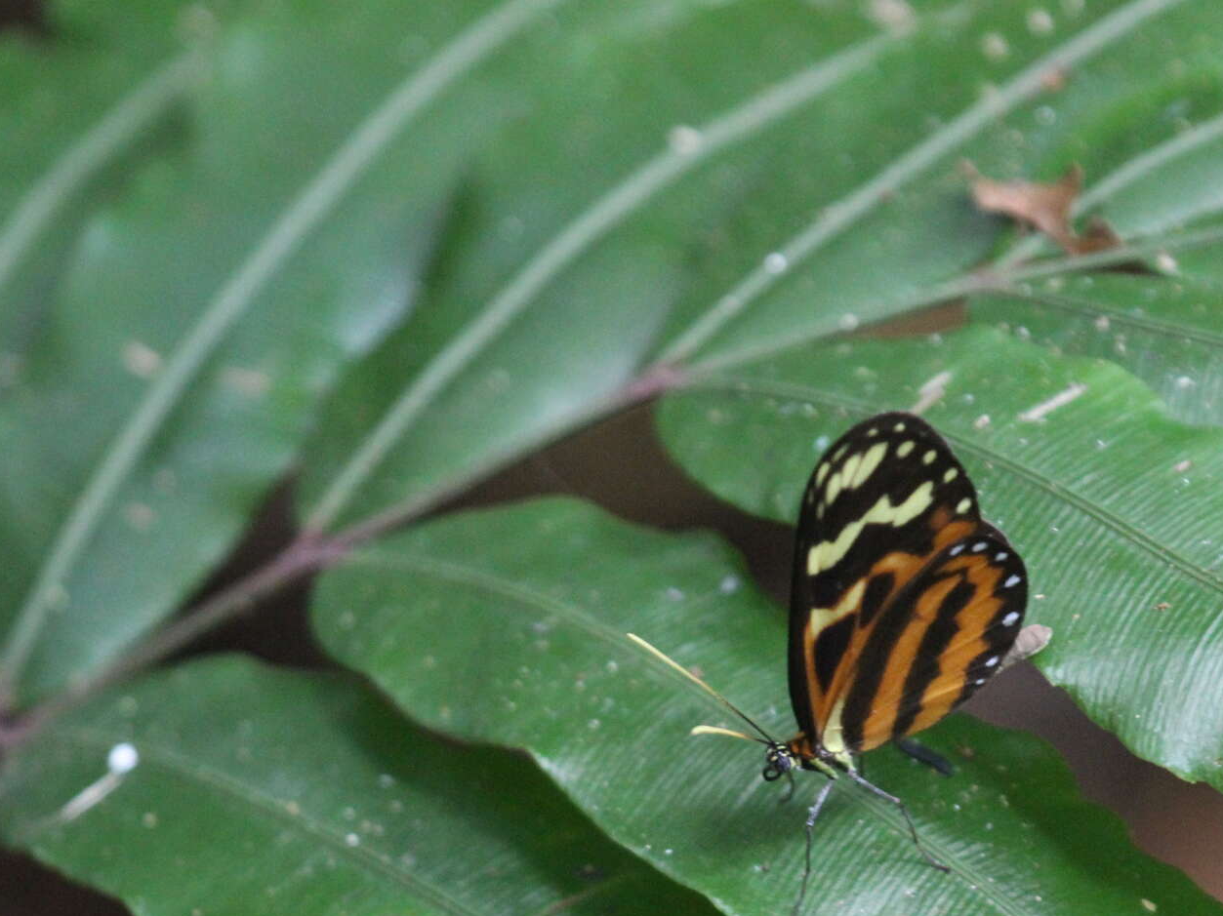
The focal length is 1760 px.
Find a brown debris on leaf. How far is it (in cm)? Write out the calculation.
Position in the image: (1043, 208)
Endpoints: (965, 177), (1117, 240)
Size in the image = √((1117 - 965)² + (240 - 177)²) = 165 px
Real size ≈ 1.4 cm
Depth = focal length · real size / size in the image = 1760 · 1.4 / 165 = 14.9 cm
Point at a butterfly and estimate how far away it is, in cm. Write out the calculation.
Position in the image: (883, 608)
Endpoints: (795, 915), (931, 427)
Size in the image = √((931 - 795)² + (915 - 427)²) = 507 px
Real size ≈ 3.7 cm
Depth = focal length · real size / size in the image = 1760 · 3.7 / 507 = 12.8 cm
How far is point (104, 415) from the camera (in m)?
0.171
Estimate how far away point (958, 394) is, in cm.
14.1
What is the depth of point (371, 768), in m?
0.150
